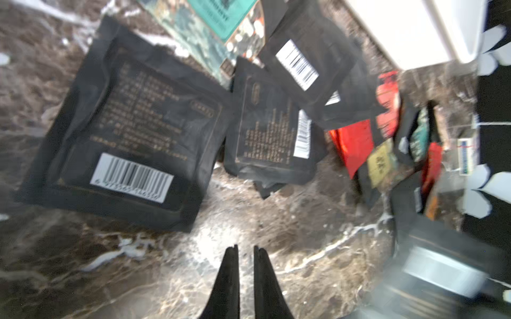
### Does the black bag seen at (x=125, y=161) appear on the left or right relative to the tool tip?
Left.

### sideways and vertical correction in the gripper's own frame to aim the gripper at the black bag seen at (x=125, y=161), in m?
Left 0.066 meters, up 0.042 meters.

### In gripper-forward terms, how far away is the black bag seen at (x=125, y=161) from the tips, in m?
0.021 meters.

